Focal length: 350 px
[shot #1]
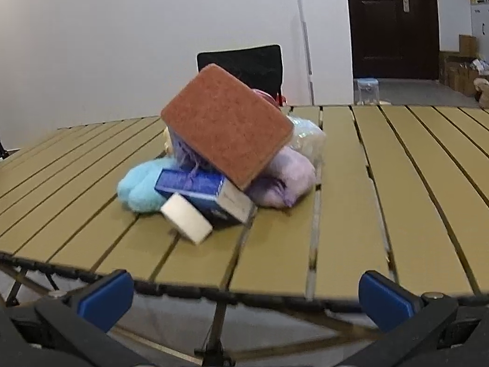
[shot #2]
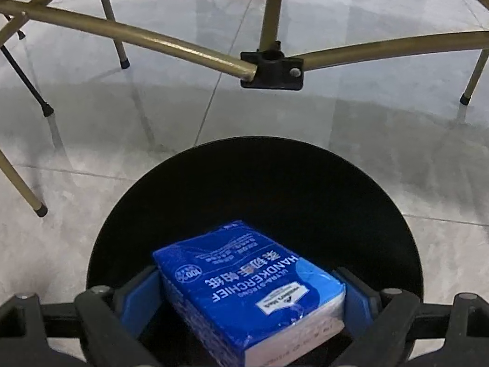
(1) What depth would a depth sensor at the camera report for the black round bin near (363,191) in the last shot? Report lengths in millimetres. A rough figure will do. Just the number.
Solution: 249
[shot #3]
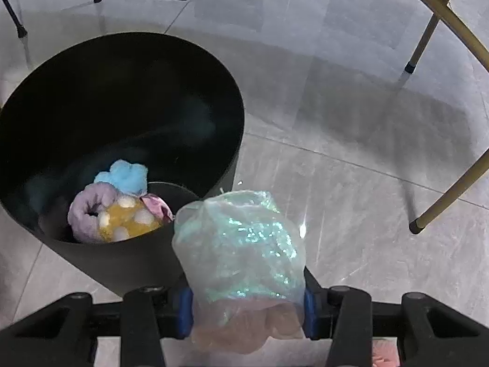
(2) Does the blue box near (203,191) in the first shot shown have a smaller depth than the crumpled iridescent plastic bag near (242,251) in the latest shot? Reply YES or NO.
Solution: NO
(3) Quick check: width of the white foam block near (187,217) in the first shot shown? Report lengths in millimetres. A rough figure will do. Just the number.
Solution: 24
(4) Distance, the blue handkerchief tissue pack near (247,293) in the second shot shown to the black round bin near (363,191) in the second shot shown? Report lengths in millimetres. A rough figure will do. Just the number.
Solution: 163
